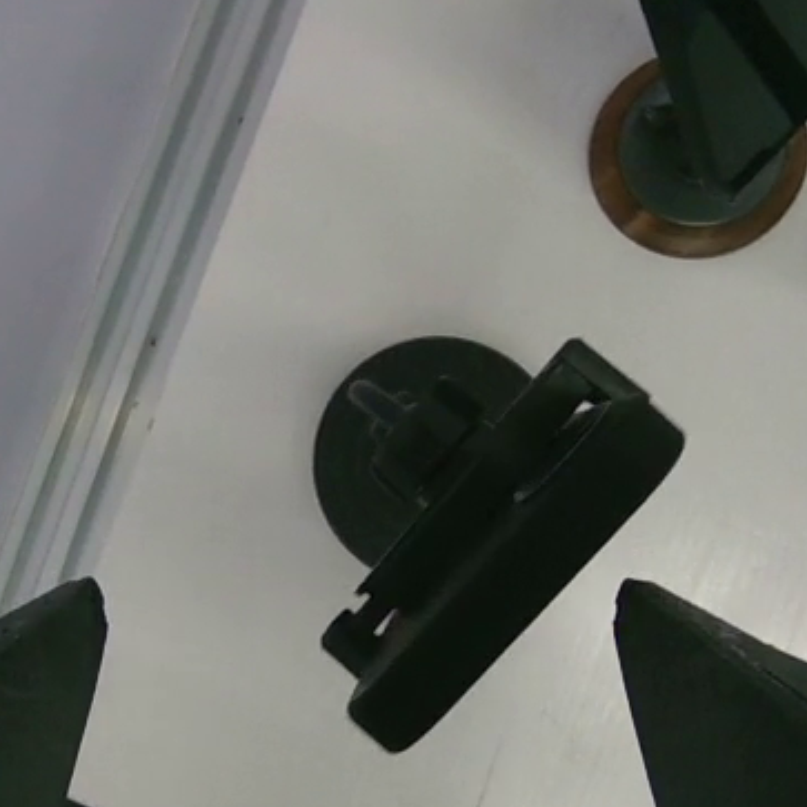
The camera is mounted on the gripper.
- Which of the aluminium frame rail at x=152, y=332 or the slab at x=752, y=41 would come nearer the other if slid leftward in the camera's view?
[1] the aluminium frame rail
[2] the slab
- [2]
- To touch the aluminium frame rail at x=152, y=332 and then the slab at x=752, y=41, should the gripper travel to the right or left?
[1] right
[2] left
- [1]
